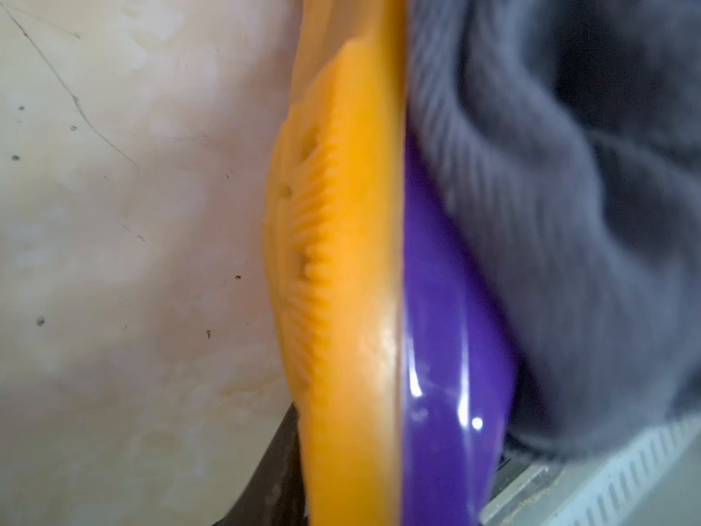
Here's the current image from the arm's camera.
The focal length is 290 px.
1. How far does the spot at pixel (148, 101) lie from the point of view of this shot?
The depth is 9.9 cm.
2. Say the depth of the spot at pixel (161, 218).
10.1 cm.
3. Quick one: depth of the spot at pixel (214, 179)?
10.7 cm from the camera.
4. Camera distance of the spot at pixel (146, 436)?
The camera is 9.9 cm from the spot at pixel (146, 436).
5. Say the depth of the spot at pixel (41, 346).
Looks like 8.9 cm.
6. How far away does the spot at pixel (88, 499) sit from the point where this was shot?
Roughly 9.4 cm from the viewpoint.
7. Measure the spot at pixel (41, 346) to the spot at pixel (88, 499), straight line.
Approximately 4.8 cm.
